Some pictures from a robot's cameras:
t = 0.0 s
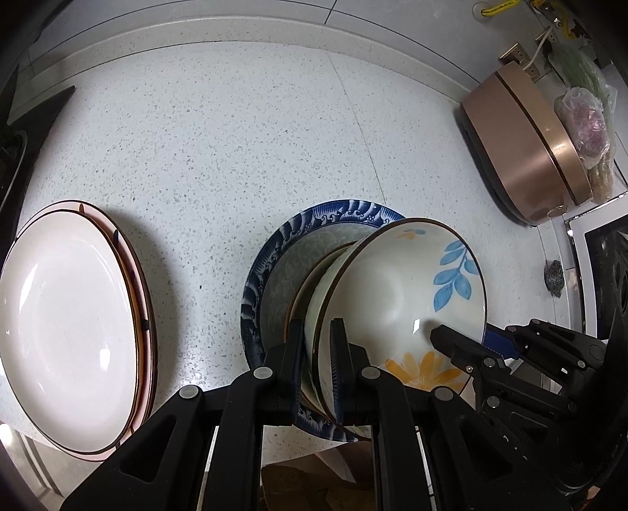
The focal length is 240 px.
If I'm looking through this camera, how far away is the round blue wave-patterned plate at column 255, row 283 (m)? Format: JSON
{"value_m": 0.126}

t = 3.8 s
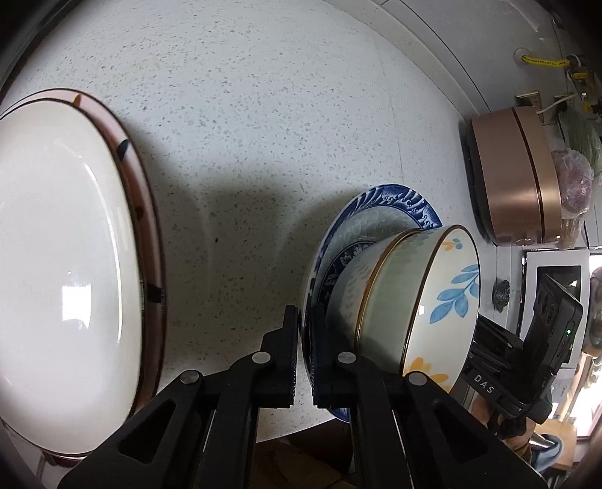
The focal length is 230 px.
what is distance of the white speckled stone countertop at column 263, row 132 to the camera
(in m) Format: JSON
{"value_m": 0.140}

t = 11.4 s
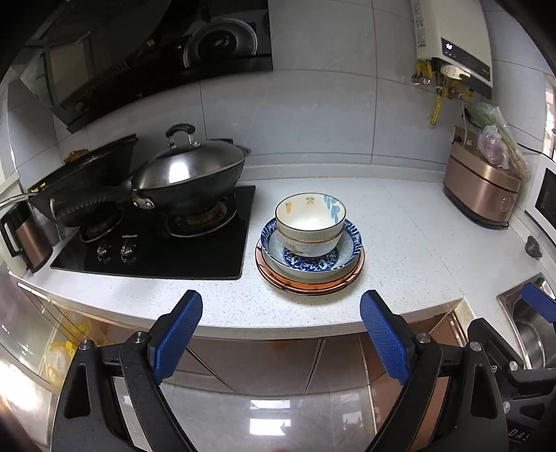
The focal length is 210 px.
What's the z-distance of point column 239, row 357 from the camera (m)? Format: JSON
{"value_m": 0.447}

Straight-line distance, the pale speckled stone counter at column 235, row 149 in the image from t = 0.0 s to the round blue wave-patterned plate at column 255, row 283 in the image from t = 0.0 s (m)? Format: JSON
{"value_m": 0.140}

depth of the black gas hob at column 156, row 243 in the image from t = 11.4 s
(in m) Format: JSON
{"value_m": 0.499}

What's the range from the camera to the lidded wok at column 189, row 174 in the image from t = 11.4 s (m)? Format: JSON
{"value_m": 0.394}

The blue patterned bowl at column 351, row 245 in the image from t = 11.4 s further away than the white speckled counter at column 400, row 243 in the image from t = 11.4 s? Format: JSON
{"value": false}

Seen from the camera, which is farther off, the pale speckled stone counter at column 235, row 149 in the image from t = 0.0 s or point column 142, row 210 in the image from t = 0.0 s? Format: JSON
{"value": "pale speckled stone counter at column 235, row 149 in the image from t = 0.0 s"}

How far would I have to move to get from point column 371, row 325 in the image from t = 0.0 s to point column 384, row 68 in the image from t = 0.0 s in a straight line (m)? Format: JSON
{"value_m": 0.452}

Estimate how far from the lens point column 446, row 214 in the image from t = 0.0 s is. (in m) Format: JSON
{"value_m": 0.265}

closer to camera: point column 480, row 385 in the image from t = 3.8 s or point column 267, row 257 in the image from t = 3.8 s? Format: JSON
{"value": "point column 267, row 257 in the image from t = 3.8 s"}

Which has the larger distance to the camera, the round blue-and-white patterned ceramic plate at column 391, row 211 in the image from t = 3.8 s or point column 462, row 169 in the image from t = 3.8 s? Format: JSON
{"value": "point column 462, row 169 in the image from t = 3.8 s"}

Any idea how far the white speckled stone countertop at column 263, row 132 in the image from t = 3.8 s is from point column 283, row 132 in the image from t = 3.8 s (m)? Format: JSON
{"value_m": 0.015}

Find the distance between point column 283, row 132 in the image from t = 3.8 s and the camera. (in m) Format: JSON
{"value_m": 0.148}

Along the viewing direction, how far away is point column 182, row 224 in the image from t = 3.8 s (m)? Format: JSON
{"value_m": 0.114}

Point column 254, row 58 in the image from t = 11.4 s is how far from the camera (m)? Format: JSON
{"value_m": 0.475}

